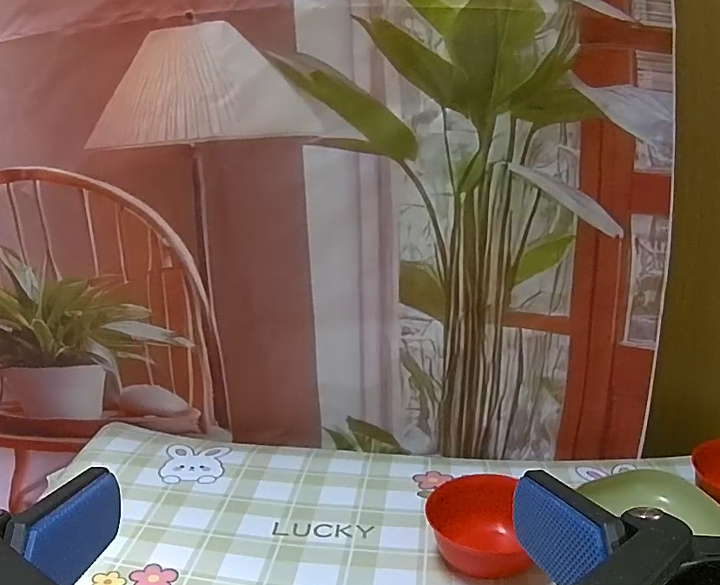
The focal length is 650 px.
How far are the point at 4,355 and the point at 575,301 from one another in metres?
0.612

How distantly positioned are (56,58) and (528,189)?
0.455 m

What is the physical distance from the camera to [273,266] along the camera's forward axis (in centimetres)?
61.1

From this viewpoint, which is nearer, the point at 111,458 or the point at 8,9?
the point at 8,9

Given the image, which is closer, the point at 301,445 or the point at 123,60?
the point at 123,60

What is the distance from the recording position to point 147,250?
601 mm

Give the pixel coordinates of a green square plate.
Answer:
[663,500]

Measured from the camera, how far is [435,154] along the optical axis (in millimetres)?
565

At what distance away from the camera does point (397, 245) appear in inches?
23.65

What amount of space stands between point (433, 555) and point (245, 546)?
0.156m

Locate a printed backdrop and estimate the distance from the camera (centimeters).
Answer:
(151,82), 53.8 centimeters

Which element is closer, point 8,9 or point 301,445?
point 8,9

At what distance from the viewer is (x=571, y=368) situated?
25.05 inches

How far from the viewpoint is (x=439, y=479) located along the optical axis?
59.5 centimetres

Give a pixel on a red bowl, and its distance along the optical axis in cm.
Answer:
[478, 526], 52.1 cm

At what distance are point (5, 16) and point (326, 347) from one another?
0.460m

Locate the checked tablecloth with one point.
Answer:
[290, 552]

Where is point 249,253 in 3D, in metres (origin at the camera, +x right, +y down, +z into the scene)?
(-0.104, -0.037, 0.606)

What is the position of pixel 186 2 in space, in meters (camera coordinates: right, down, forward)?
(-0.150, -0.257, 0.515)

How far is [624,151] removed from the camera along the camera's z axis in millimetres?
556

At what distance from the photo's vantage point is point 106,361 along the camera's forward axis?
653mm
